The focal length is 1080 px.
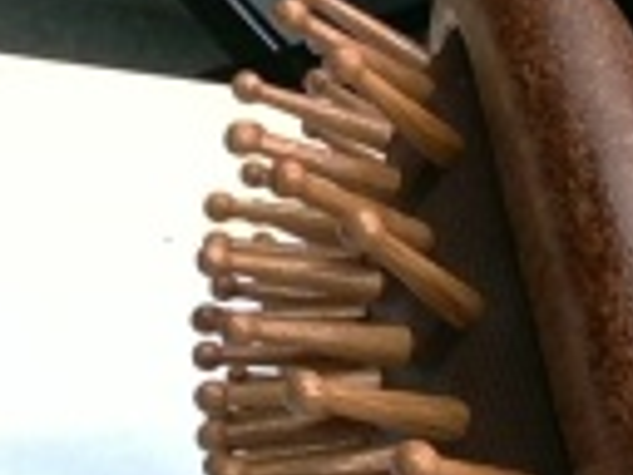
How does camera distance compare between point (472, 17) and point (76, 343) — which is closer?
point (472, 17)

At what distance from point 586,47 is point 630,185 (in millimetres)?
13

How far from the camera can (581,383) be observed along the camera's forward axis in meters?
0.069

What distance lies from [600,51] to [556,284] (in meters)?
0.018

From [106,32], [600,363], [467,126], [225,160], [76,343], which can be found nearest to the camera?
[600,363]

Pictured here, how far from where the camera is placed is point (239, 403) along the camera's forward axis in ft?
0.278

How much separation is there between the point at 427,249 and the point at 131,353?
23.6 cm

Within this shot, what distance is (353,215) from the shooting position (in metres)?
0.080

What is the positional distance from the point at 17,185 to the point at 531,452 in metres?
0.305

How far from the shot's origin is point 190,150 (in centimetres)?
41.3

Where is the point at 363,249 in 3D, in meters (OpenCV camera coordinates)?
(0.004, 0.001, 0.083)

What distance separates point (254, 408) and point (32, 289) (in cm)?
23.9

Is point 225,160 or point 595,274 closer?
point 595,274

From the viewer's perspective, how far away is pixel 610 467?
0.066 m

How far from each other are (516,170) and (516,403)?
1.7 cm

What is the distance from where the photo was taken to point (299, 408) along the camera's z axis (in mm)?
66

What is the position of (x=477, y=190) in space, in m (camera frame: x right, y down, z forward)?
(0.013, -0.004, 0.087)

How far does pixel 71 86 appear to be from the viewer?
40.6 cm

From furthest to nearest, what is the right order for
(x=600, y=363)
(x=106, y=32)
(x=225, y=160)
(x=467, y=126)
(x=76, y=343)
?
(x=106, y=32) → (x=225, y=160) → (x=76, y=343) → (x=467, y=126) → (x=600, y=363)

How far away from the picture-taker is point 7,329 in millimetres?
299

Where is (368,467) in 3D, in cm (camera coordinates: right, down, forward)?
(0.4, 1.8, 8.5)

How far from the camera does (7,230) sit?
12.69 inches
